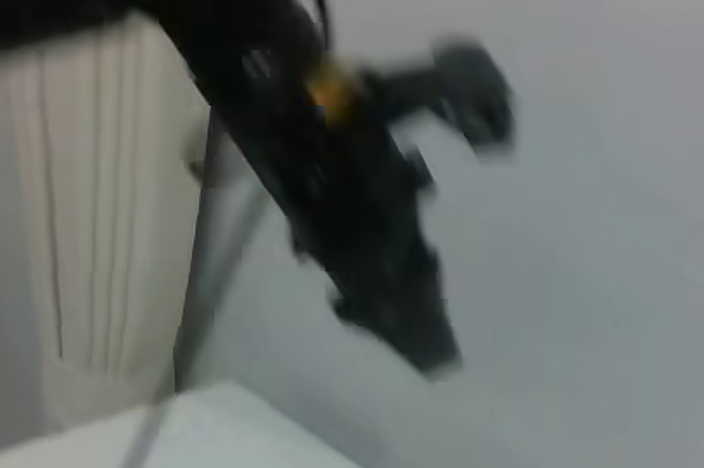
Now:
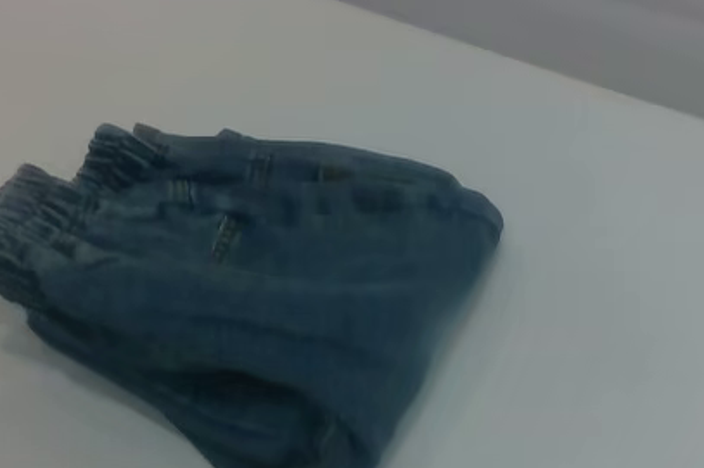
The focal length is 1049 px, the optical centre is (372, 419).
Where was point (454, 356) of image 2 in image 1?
out of view
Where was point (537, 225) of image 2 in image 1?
out of view
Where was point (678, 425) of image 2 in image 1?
out of view
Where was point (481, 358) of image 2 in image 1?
out of view
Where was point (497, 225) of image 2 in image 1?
out of view
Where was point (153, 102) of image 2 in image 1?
out of view
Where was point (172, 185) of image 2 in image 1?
out of view
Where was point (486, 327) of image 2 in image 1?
out of view
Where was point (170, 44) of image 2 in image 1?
out of view
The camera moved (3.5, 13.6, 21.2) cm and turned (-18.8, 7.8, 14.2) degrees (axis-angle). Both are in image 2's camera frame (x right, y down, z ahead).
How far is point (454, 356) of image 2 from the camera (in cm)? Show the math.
Match in image 1: out of view, so can't triangulate
Depth ≈ 61.3 cm
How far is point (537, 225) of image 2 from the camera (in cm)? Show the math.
Match in image 1: out of view, so can't triangulate
Depth ≈ 69.0 cm
